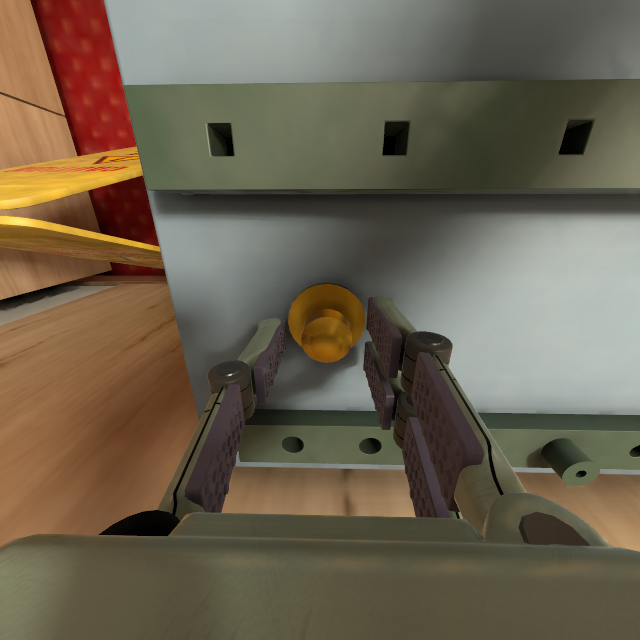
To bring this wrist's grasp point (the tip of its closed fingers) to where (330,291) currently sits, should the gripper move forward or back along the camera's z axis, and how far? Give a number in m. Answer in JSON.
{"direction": "forward", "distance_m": 0.025}

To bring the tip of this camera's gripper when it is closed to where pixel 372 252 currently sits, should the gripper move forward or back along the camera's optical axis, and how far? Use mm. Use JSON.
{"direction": "forward", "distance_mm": 20}

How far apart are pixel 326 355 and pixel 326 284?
43 millimetres

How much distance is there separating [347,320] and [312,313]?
20 millimetres

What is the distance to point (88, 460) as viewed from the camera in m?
0.241

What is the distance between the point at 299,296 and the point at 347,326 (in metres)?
0.038

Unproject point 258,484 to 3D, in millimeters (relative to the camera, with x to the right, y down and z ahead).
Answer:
(-52, 138, 219)

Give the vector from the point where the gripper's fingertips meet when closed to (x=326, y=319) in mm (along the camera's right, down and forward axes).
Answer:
(1, -15, 3)

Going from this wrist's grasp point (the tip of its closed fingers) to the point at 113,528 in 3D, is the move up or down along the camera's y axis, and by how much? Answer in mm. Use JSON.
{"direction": "down", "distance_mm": 21}

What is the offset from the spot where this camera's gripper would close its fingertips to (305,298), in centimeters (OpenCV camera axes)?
(-1.1, -2.8, 2.7)

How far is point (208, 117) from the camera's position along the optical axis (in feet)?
0.336

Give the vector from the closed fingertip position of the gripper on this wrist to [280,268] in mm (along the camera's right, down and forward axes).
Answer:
(-26, -45, 25)

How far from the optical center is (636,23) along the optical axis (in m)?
0.111

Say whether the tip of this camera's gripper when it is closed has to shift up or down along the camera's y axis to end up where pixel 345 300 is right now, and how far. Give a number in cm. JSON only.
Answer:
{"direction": "up", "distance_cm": 2.6}

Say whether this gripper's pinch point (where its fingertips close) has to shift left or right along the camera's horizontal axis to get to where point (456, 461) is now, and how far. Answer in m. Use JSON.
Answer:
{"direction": "right", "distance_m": 0.025}

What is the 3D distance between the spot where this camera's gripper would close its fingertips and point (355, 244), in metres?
0.063

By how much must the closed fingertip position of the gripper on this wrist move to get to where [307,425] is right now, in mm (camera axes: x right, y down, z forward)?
(-11, 58, 50)

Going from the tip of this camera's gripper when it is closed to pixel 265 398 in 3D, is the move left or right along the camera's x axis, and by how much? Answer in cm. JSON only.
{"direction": "left", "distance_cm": 2.5}

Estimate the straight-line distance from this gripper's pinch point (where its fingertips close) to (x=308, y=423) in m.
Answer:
0.077

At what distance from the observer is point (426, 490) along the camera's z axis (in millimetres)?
69
